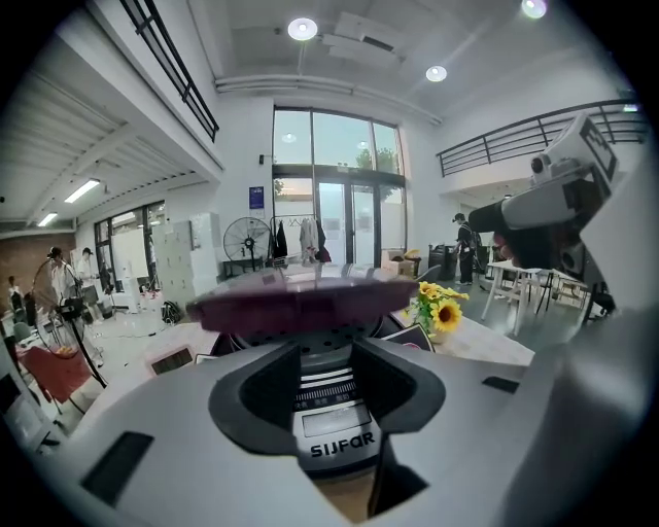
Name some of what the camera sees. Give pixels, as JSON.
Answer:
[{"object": "silver control panel", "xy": [332, 417]}]

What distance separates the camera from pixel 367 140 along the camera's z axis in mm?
3519

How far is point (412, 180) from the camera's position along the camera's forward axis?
3.684 m

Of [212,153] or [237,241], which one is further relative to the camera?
[237,241]

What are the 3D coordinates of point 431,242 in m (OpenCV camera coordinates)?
(3.166, -0.652, 4.073)

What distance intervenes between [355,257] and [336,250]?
566 mm

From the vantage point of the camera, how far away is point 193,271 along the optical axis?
231.2 centimetres

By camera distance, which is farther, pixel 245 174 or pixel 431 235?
pixel 431 235

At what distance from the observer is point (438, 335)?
372mm

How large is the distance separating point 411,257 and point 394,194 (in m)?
1.853

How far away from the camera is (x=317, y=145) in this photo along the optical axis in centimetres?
322.3

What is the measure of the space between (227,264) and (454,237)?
6.414 meters

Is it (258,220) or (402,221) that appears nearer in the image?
(258,220)

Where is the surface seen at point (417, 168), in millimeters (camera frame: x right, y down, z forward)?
(2638, -2754, 3655)

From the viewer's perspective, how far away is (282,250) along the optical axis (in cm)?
302.2

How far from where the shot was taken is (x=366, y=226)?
3.869 metres

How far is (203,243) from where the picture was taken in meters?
2.417

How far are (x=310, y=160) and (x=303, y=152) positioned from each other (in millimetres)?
246
